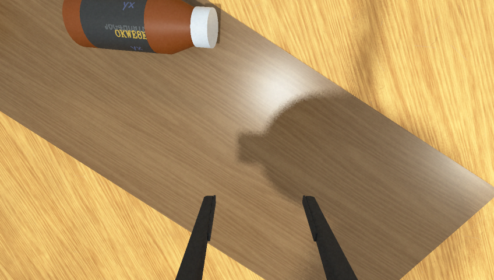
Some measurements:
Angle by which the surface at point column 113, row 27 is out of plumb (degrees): 75
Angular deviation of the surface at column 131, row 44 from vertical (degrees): 40
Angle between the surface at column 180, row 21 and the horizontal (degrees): 24
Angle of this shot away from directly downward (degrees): 20
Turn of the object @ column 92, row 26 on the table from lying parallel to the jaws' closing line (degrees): 4
